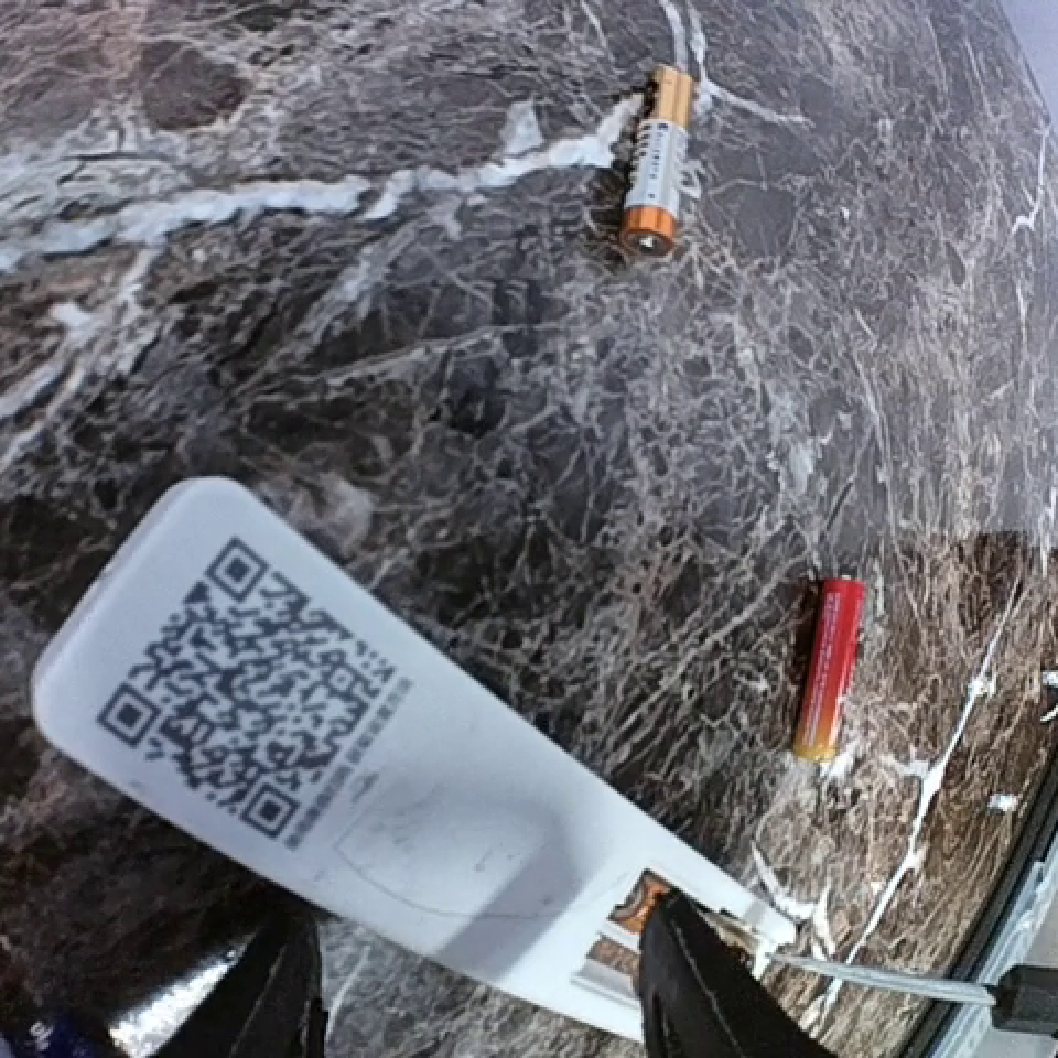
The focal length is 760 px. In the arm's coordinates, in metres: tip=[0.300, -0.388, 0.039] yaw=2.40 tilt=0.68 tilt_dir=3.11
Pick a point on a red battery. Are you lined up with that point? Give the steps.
Red battery: at (840, 618)
Spot straight below the gripper: (475, 925)
Offset right in the picture: about 0.105 m
Offset up in the picture: about 0.033 m
Picture right, in the arm's axes = (cos(yaw), sin(yaw)) = (cos(2.40), sin(2.40)) = (-0.737, 0.675)
Picture up, in the arm's axes = (-sin(yaw), cos(yaw)) = (-0.675, -0.737)
Move = offset right * picture right + offset up * picture up = 0.105 * (-0.737, 0.675) + 0.033 * (-0.675, -0.737) = (-0.100, 0.047) m
Target = tip + move = (0.300, -0.388) + (-0.100, 0.047) = (0.200, -0.341) m
Length of the move = sqrt((-0.100)^2 + 0.047^2) = 0.110 m
Lined up (within 0.02 m)? 0.110 >= 0.02, so no
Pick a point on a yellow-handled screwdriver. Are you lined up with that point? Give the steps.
Yellow-handled screwdriver: at (1030, 1003)
Spot straight below the gripper: (475, 925)
Offset right in the picture: about 0.083 m
Offset up in the picture: about -0.033 m
Picture right, in the arm's axes = (cos(yaw), sin(yaw)) = (cos(2.40), sin(2.40)) = (-0.737, 0.675)
Picture up, in the arm's axes = (-sin(yaw), cos(yaw)) = (-0.675, -0.737)
Move = offset right * picture right + offset up * picture up = 0.083 * (-0.737, 0.675) + (-0.033) * (-0.675, -0.737) = (-0.039, 0.080) m
Target = tip + move = (0.300, -0.388) + (-0.039, 0.080) = (0.261, -0.308) m
Length of the move = sqrt((-0.039)^2 + 0.080^2) = 0.089 m
Lined up (within 0.02 m)? 0.089 >= 0.02, so no
